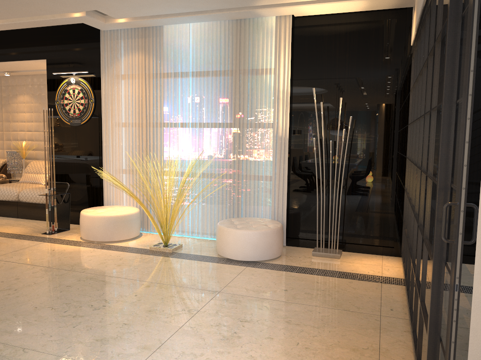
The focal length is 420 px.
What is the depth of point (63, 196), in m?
5.48
